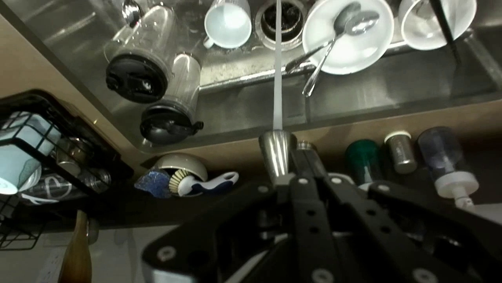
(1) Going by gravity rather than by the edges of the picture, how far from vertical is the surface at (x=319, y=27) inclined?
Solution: about 81°
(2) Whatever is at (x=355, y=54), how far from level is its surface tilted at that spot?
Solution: about 22°
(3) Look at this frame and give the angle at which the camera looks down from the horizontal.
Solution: about 40°
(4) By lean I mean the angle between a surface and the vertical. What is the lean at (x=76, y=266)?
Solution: about 21°
